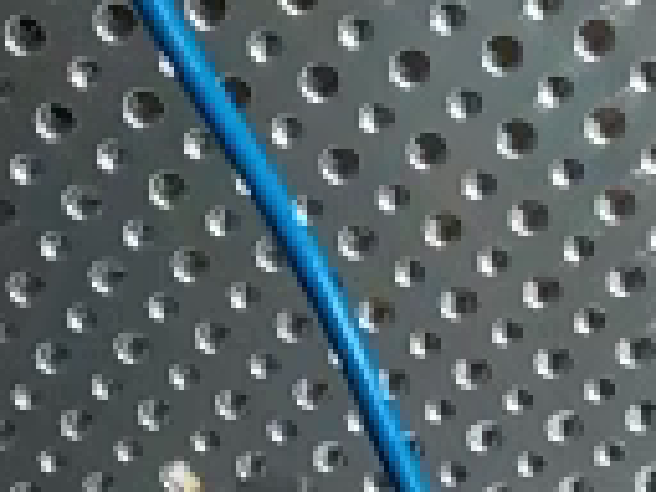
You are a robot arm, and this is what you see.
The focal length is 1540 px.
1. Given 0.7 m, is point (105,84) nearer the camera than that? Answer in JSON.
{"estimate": true}
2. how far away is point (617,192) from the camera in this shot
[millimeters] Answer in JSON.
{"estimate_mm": 351}
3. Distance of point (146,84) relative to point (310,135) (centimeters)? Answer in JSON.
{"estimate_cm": 3.7}
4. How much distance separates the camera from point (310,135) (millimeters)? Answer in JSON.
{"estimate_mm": 346}
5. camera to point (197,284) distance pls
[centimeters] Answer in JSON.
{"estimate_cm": 36.7}
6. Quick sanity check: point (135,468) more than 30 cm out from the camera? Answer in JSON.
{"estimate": true}
